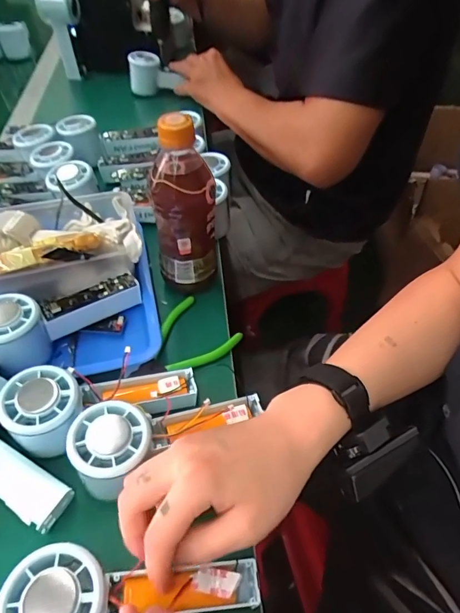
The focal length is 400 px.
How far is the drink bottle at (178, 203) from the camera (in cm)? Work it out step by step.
Endpoints: (180, 112), (184, 293)
True size ≈ 17.5 cm
Apparent size = √((184 - 180)² + (293 - 112)²) = 181 px
Depth = focal length × true size / apparent size = 400 × 17.5 / 181 = 38.7 cm
